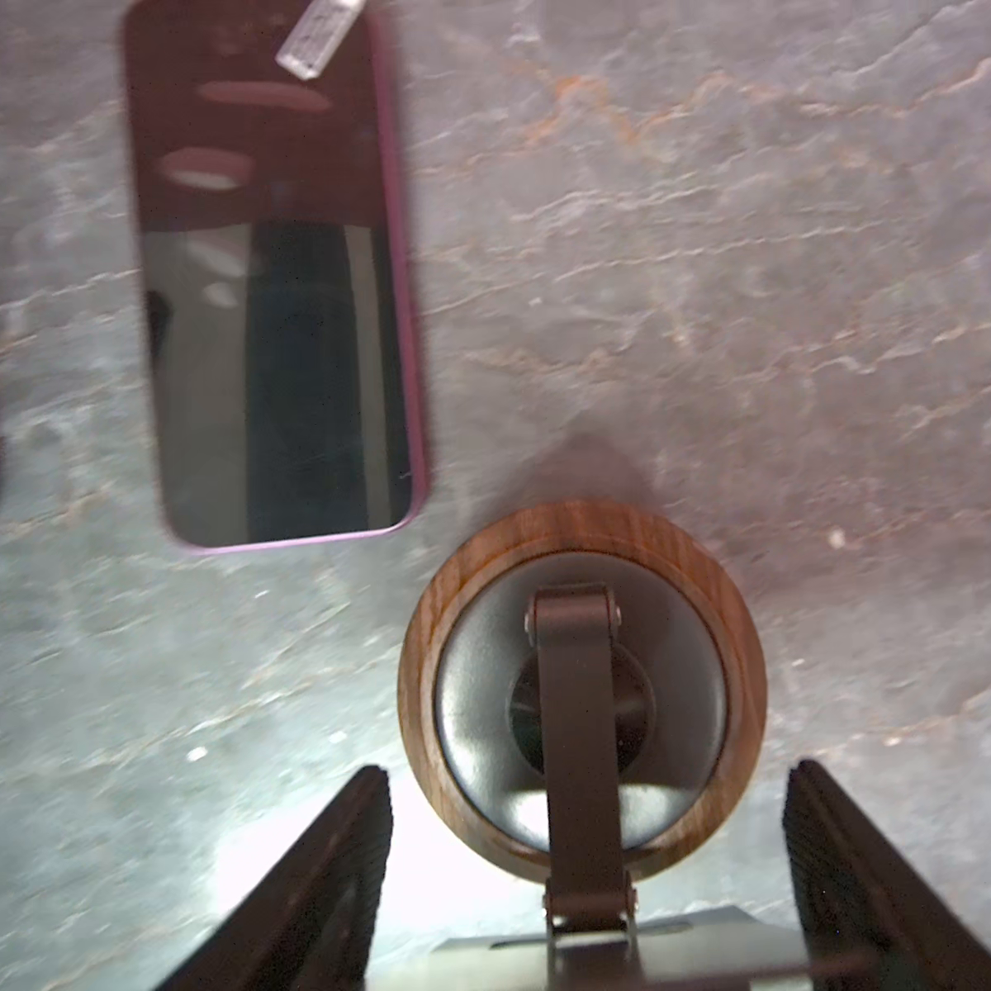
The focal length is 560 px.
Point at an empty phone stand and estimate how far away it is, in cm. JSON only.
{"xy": [448, 686], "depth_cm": 13.6}
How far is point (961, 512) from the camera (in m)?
0.19
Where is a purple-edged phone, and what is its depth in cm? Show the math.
Location: (275, 300)
Endpoints: (141, 278), (406, 255)
Apparent size = sqrt((406 - 141)**2 + (278 - 255)**2) = 266 px
Actual size ~ 7.2 cm
Distance = focal length * actual size / apparent size = 560 * 7.2 / 266 = 15.2 cm
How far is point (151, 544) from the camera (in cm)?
15.9
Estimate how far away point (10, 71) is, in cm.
15.9
